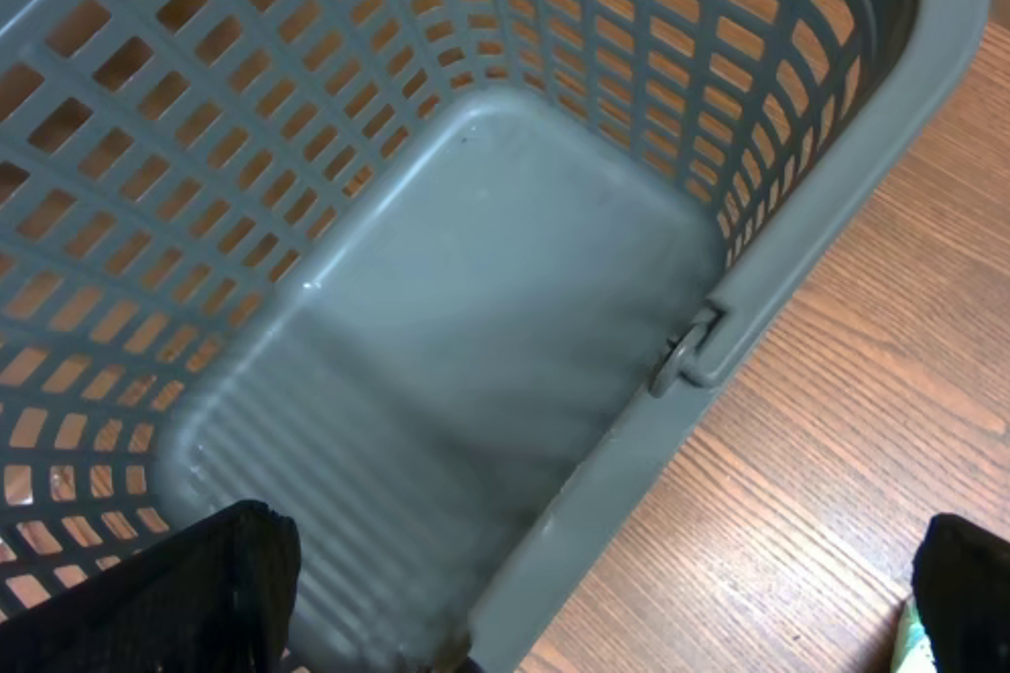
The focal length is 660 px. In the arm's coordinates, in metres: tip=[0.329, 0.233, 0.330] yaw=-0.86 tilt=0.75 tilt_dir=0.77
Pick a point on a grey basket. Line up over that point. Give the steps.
Grey basket: at (405, 196)
Where the gripper would land: (610, 528)
Gap right in the picture ≈ -0.150 m
Gap up in the picture ≈ 0.207 m
Picture right, in the arm's axes = (cos(yaw), sin(yaw)) = (cos(-0.86), sin(-0.86)) = (0.652, -0.758)
Picture up, in the arm's axes = (-sin(yaw), cos(yaw)) = (0.758, 0.652)
Move = gap right × picture right + gap up × picture up = -0.150 × (0.652, -0.758) + 0.207 × (0.758, 0.652) = (0.059, 0.249) m
Goal = tip + move = (0.329, 0.233) + (0.059, 0.249) = (0.388, 0.482) m
Distance to move = √(0.059² + 0.249²) = 0.256 m
Lined up to begin with (within 0.02 m)? 0.256 ≥ 0.02, so no
